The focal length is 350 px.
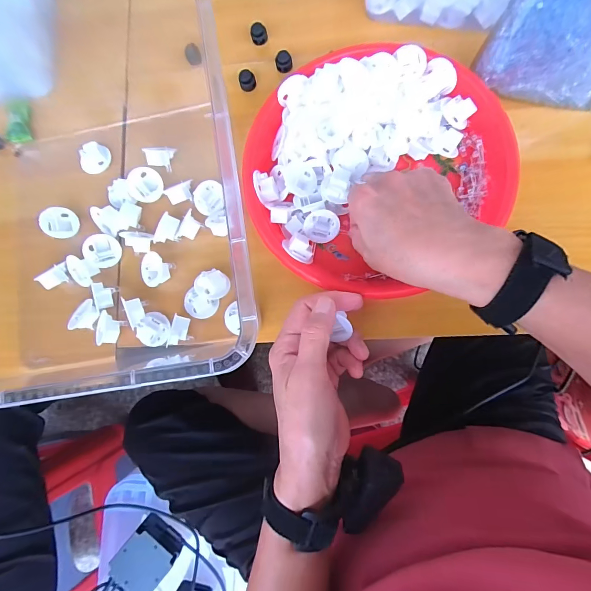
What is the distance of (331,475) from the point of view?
0.785ft

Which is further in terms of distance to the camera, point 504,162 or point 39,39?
point 39,39

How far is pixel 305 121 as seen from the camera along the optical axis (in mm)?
313

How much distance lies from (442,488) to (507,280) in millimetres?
202

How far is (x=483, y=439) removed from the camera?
0.345 metres

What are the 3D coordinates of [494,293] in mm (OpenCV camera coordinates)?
(118, -1, 205)

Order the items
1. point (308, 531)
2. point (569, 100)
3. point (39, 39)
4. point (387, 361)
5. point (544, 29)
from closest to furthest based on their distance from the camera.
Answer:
point (308, 531) < point (544, 29) < point (569, 100) < point (39, 39) < point (387, 361)

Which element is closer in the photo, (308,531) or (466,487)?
(308,531)

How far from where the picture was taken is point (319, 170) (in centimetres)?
32.7

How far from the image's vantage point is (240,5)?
1.232 feet

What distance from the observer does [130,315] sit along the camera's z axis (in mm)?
321

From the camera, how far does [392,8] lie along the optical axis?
34.8 centimetres

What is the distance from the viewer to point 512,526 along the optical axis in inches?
9.66

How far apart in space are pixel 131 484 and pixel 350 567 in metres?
0.431

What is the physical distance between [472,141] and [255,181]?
210 mm

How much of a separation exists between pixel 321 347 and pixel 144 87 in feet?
1.247

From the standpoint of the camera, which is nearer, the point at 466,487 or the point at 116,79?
the point at 466,487

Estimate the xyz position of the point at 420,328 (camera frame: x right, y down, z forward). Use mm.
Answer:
(114, 30, 315)

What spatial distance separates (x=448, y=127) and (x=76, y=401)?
946 mm

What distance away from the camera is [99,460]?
2.168 ft

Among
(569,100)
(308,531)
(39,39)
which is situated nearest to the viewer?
(308,531)

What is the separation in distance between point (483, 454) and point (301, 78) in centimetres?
39.0

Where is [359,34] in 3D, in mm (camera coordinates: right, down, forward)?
(68, -277, 367)
